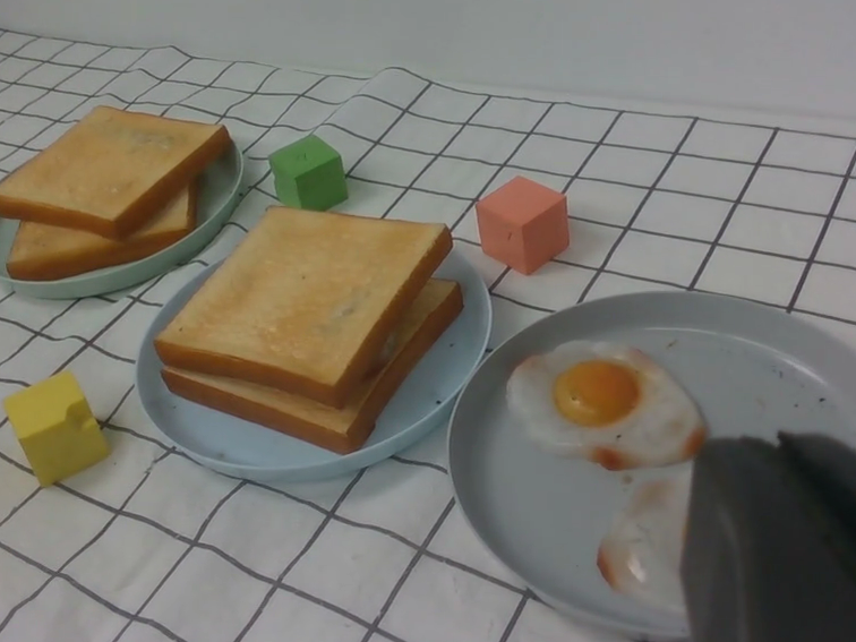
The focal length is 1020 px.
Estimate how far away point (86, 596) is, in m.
0.45
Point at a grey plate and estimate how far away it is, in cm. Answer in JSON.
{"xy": [771, 376], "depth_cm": 47.0}
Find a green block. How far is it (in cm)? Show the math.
Pixel: (308, 170)
Edge pixels: (275, 182), (341, 166)
Apparent size = sqrt((341 - 275)^2 + (182 - 166)^2) = 68 px
Physical size: about 4.3 cm
Distance = focal length * physical size / apparent size = 1020 * 4.3 / 68 = 64.5 cm
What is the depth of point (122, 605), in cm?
44.6
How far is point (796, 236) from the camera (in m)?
0.55
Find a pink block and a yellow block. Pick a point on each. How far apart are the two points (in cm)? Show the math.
Pink block: at (524, 210), depth: about 55.7 cm
Yellow block: at (51, 419), depth: about 49.8 cm
Offset in the image plane: about 26.1 cm
Depth offset = 55.7 - 49.8 = 5.9 cm
Straight-line distance = sqrt(offset in the image plane^2 + depth offset^2) = sqrt(26.1^2 + 5.9^2) = 26.8 cm
